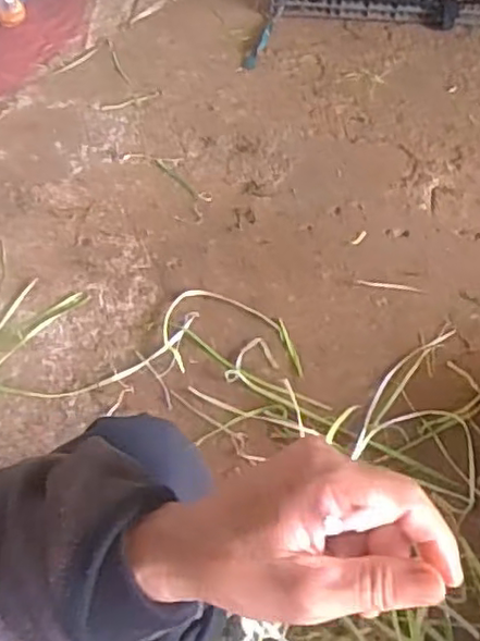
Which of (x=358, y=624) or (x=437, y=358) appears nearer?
(x=358, y=624)

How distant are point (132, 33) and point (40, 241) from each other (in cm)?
61.9

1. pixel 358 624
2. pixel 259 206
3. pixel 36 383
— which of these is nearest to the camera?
pixel 358 624

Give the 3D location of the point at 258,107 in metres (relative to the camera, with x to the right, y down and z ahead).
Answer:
(0.038, -0.432, 1.335)

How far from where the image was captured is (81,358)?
3.298 ft

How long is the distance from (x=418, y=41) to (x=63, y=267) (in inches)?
36.34

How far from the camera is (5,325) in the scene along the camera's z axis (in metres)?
1.03

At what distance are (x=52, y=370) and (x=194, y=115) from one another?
61.9cm

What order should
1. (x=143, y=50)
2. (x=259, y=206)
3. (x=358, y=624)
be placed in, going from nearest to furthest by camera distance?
1. (x=358, y=624)
2. (x=259, y=206)
3. (x=143, y=50)

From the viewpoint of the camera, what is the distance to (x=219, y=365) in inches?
38.97

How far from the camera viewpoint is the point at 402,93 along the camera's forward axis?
1352 mm

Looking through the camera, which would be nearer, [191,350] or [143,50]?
[191,350]

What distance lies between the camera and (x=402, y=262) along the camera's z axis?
3.605ft

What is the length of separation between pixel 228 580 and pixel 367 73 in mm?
1292

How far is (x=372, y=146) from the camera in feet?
4.14

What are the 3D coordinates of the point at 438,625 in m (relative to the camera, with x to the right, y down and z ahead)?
(0.217, 0.333, 0.774)

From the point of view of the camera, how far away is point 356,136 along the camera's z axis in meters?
1.27

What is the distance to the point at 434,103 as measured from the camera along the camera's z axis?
1.32 m

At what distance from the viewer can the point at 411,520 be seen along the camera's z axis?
11.35 inches

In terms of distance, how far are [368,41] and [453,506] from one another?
40.86 inches

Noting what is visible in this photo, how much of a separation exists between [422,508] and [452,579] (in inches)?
1.23

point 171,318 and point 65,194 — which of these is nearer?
point 171,318

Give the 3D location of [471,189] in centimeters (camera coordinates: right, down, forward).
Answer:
(41.0, -23.2, 119.0)
